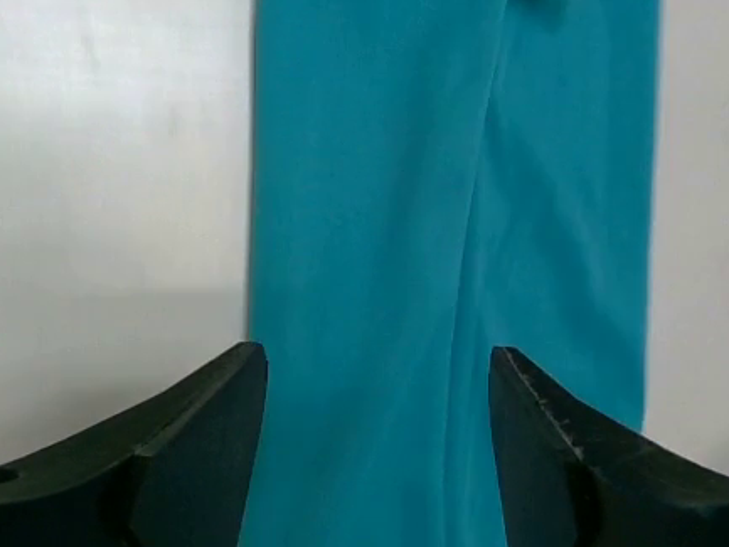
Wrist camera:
> What's nearer the camera in this picture, the surface at (428, 19) or the surface at (49, 396)?
The surface at (49, 396).
> What's nearer the camera in this picture, the surface at (0, 116) or the surface at (298, 307)?
The surface at (0, 116).
> What's nearer the camera in this picture, the surface at (583, 199) or the surface at (287, 495)?
The surface at (287, 495).
> How far is the surface at (583, 199) away from the surface at (428, 19) in cm?
11.4 cm.
> The surface at (728, 315) closer than 60 cm to the lens? Answer yes or no.
Yes.
> The surface at (728, 315) to the surface at (49, 396), how far in cm?
35.5 cm.
